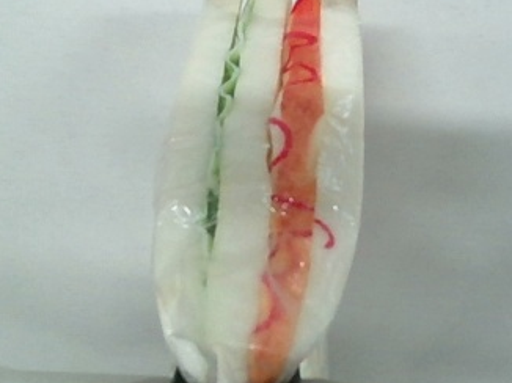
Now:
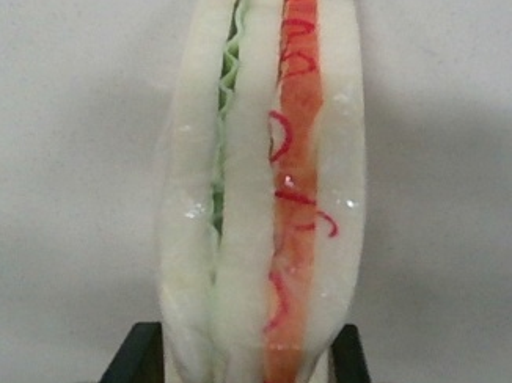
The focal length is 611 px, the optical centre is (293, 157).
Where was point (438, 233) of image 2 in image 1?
[476, 154]
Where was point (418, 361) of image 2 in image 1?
[472, 265]
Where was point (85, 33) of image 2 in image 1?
[180, 24]
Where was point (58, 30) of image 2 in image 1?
[159, 24]
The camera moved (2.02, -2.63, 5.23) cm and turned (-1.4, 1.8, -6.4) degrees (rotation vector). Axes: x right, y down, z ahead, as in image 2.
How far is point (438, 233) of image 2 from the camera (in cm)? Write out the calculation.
In image 1: (476, 154)
Lens distortion: small
Without the rotation = (476, 154) rotated by (1.4, -1.8, 6.4) degrees = (455, 158)
Disparity in y = 158 - 233 = -75 px
Pixels from centre = 158 - 157 = 1 px
Depth = (focal length × move down - pixels from centre × move ahead) / disparity = (611 × (-2.63) - 1 × 5.23) / (-75) = (-1606.93 - 5.23) / (-75) = -1612.16 / (-75) = 21.5 cm
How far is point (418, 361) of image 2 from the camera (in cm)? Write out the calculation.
In image 1: (472, 265)
Lens distortion: small
Without the rotation = (472, 265) rotated by (1.4, -1.8, 6.4) degrees = (439, 267)
Disparity in y = 267 - 361 = -94 px
Pixels from centre = 267 - 157 = 110 px
Depth = (focal length × move down - pixels from centre × move ahead) / disparity = (611 × (-2.63) - 110 × 5.23) / (-94) = (-1606.93 - 575.3) / (-94) = -2182.23 / (-94) = 23.2 cm
